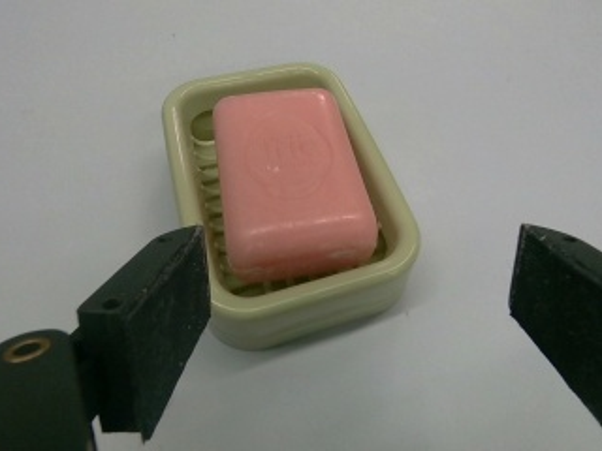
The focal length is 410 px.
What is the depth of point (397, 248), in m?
0.150
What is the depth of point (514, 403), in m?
0.152
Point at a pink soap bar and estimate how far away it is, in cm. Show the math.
Location: (300, 220)
Opposite edges: (222, 191), (360, 176)
Size in the image = sqrt((360 - 222)^2 + (191 - 176)^2) = 139 px
True size: about 5.2 cm
Distance from the camera = focal length * true size / size in the image = 410 * 5.2 / 139 = 15.3 cm
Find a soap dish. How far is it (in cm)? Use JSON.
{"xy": [266, 314], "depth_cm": 13.6}
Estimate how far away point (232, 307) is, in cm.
13.5
